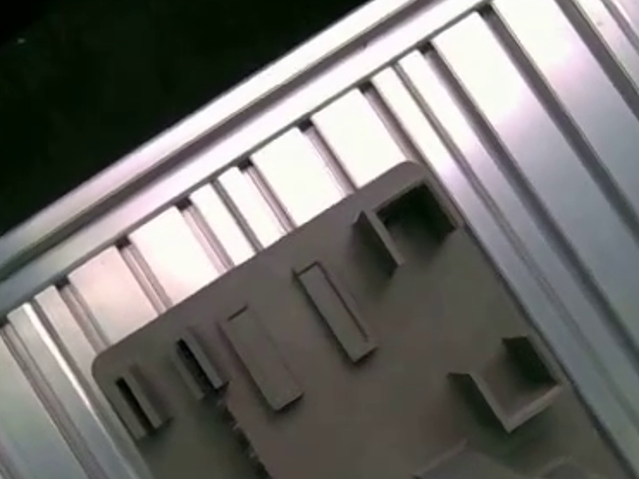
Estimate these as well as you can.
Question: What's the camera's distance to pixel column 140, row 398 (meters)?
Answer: 0.327 m

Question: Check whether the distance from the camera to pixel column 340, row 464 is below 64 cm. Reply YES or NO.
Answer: YES

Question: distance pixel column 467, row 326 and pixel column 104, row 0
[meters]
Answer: 1.097 m

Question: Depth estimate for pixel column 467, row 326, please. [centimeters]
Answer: 36.3 cm

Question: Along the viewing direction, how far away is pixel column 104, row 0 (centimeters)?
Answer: 124.0 cm

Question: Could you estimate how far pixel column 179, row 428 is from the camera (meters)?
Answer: 0.347 m

